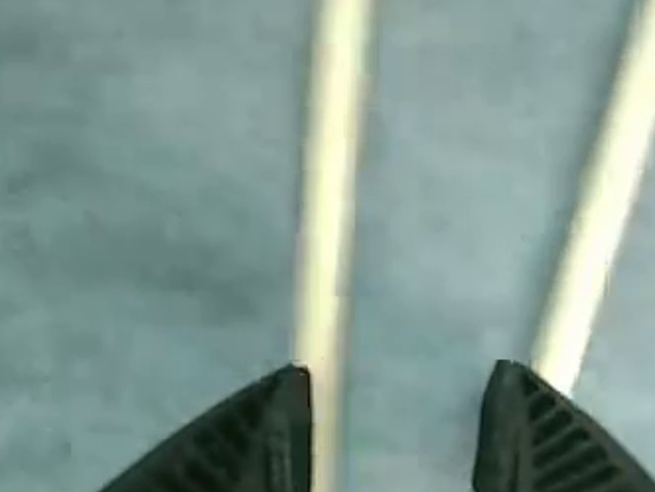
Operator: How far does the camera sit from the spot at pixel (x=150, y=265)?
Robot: approximately 0.134 meters
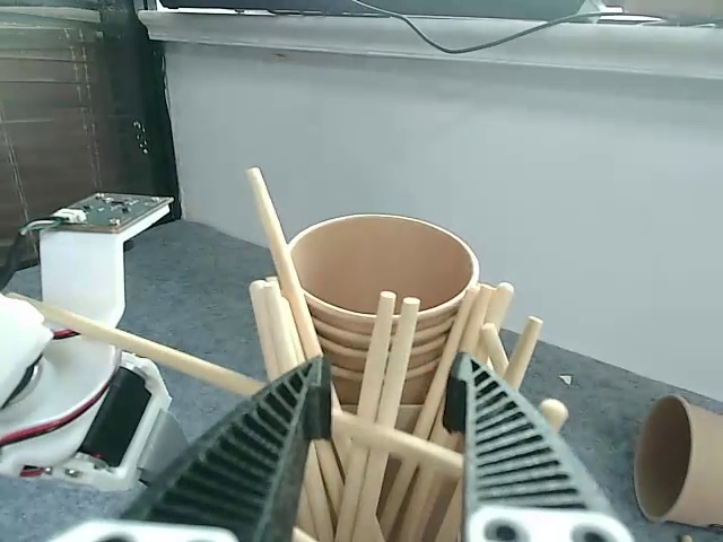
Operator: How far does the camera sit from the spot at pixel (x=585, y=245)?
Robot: approximately 0.512 meters
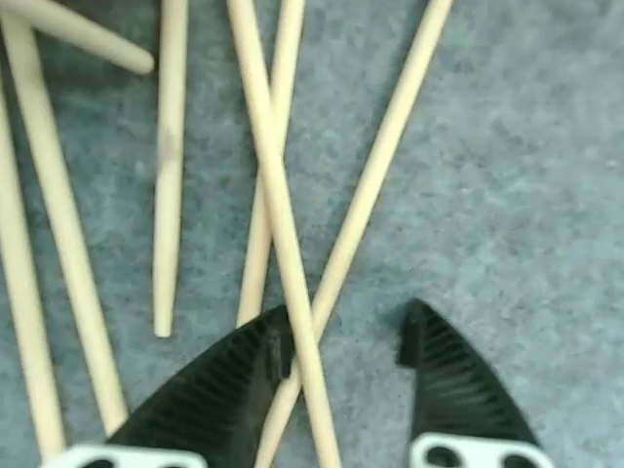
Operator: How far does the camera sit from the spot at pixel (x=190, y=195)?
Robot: approximately 0.110 meters
